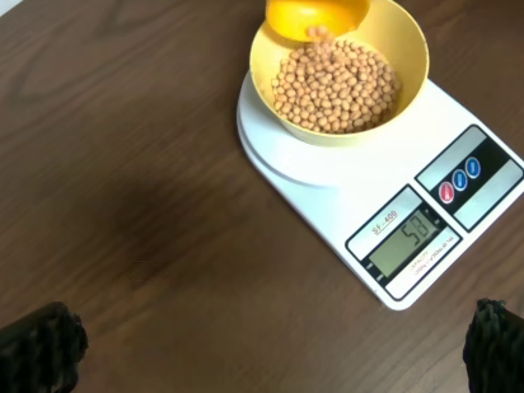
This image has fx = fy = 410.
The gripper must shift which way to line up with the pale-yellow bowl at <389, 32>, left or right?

right

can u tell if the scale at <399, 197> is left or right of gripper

right

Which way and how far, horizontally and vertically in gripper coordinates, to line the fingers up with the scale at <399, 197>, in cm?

right: 9.0 cm and down: 7.0 cm

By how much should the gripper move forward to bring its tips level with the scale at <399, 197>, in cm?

19.8 cm

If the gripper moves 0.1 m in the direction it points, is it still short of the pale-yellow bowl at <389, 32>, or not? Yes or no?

yes

